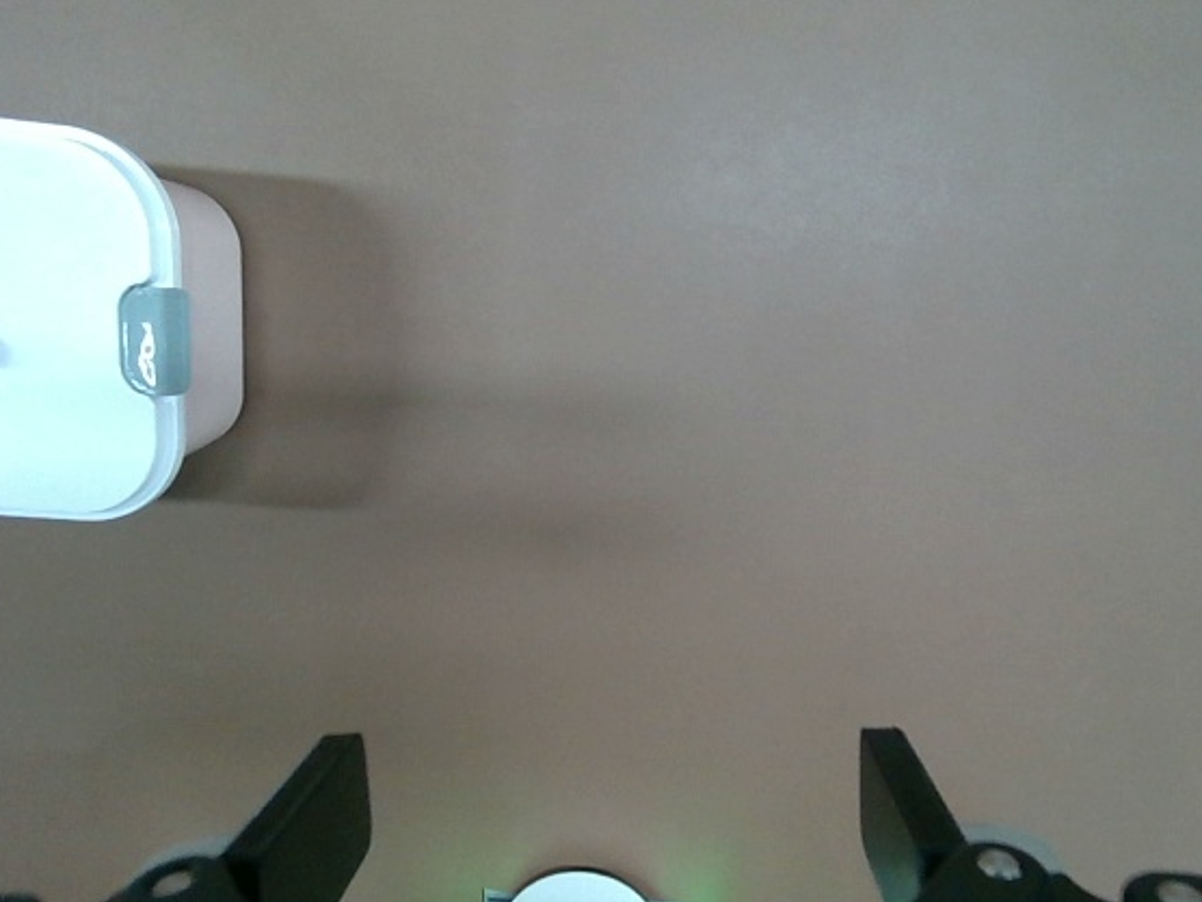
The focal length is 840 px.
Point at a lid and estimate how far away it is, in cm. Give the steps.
Pixel: (83, 312)
Opposite edges: (82, 130), (82, 518)
Span in pixels = 518 − 130 = 388 px
Real span ≈ 23.5 cm
Depth = focal length × real span ÷ span in pixels = 840 × 23.5 ÷ 388 = 50.9 cm
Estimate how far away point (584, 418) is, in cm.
66.0
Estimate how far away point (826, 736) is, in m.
0.714
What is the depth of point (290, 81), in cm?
61.1
